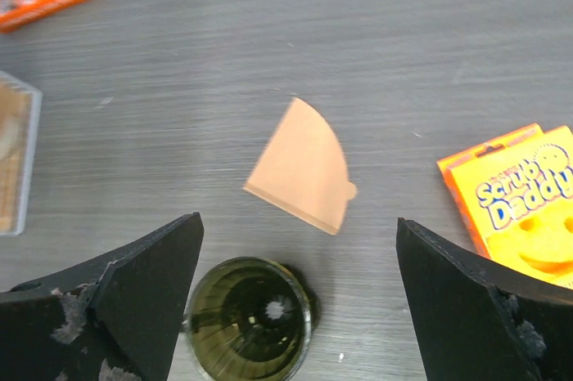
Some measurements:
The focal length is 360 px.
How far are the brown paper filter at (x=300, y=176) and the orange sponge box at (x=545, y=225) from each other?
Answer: ~22.7 centimetres
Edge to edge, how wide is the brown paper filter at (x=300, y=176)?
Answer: ~10.9 centimetres
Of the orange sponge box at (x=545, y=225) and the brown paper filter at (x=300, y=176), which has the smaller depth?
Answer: The orange sponge box
